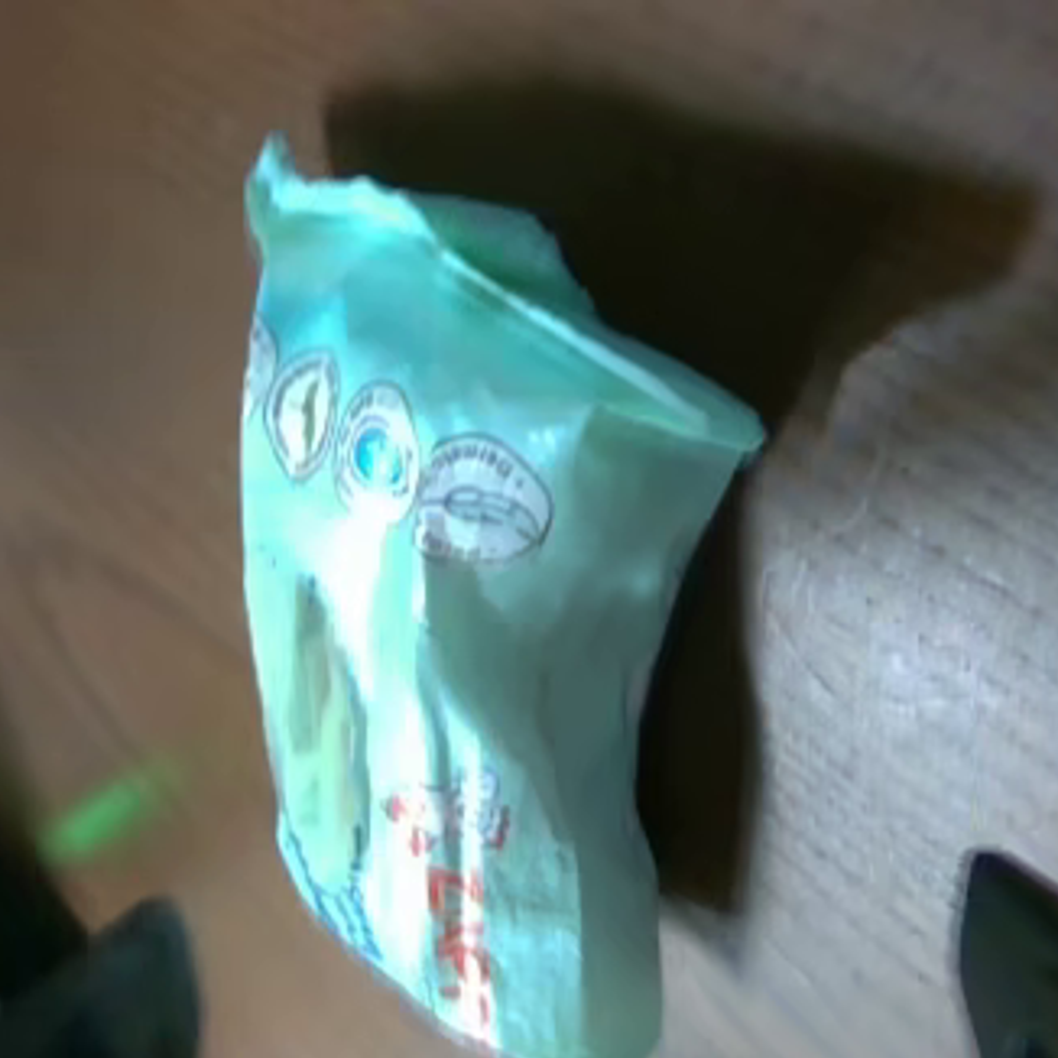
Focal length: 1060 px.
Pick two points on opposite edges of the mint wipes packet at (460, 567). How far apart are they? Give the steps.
Physical span ≈ 9.5 cm
Opposite edges: (390, 981), (521, 216)
Span in the image = √((521 − 390)² + (981 − 216)²) = 776 px
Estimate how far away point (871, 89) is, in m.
0.095
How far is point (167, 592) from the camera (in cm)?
21.9
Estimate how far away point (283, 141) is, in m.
0.135
